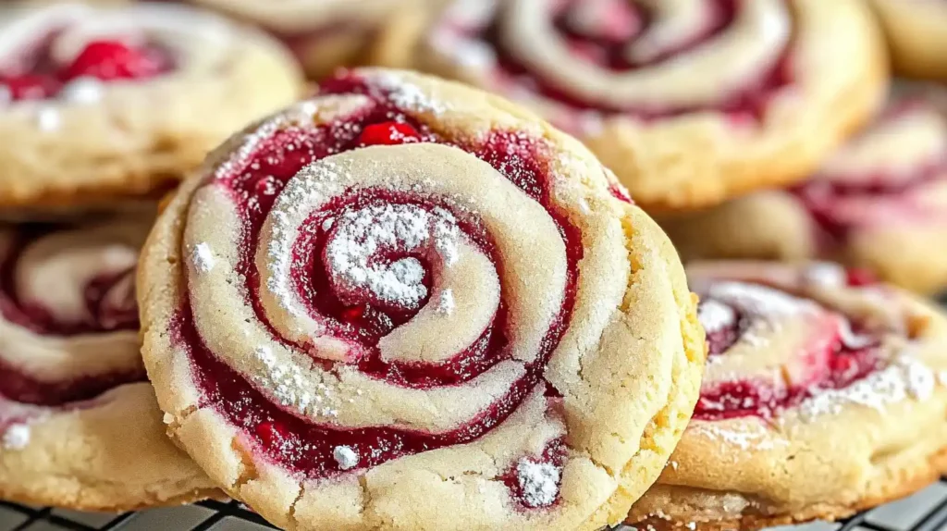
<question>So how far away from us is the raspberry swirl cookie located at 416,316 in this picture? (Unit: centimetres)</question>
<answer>20 centimetres or so.</answer>
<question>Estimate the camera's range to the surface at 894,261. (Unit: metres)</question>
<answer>Looks like 0.29 metres.</answer>
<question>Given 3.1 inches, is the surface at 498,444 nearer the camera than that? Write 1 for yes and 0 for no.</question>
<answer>0</answer>
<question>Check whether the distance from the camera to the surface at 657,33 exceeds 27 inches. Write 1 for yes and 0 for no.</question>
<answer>0</answer>
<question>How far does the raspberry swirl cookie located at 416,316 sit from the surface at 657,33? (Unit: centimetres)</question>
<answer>About 11 centimetres apart.</answer>
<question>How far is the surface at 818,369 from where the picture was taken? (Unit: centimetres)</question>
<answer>It's roughly 23 centimetres from the lens.</answer>
